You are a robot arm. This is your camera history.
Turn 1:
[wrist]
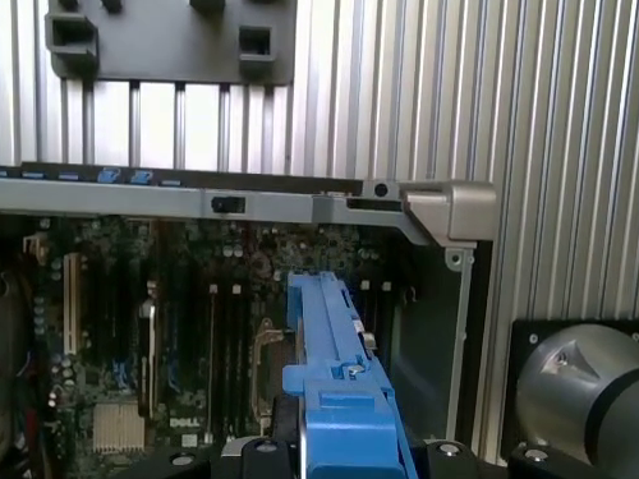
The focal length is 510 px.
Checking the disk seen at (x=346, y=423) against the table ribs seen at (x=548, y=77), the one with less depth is the disk.
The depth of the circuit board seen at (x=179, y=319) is 0.442 metres.
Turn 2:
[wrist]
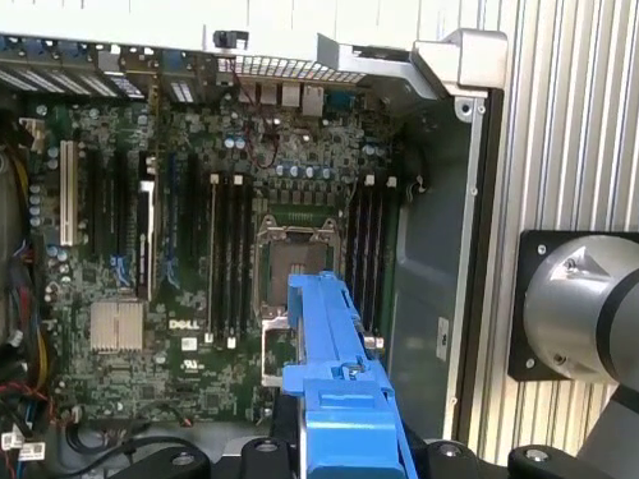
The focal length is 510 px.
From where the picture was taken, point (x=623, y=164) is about 0.544 metres away.
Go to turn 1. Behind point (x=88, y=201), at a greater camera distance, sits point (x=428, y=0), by 0.206 metres.
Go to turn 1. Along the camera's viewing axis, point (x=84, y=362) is 0.431 metres out.
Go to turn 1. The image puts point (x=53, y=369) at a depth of 0.420 metres.
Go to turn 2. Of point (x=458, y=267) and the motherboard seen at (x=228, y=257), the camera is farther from the motherboard seen at (x=228, y=257).
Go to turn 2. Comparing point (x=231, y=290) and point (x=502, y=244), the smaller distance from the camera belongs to point (x=231, y=290).
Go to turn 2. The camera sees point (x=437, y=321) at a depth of 0.385 metres.
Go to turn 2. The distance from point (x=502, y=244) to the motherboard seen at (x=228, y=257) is 0.281 metres.
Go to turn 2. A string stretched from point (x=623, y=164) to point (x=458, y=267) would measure 0.321 metres.
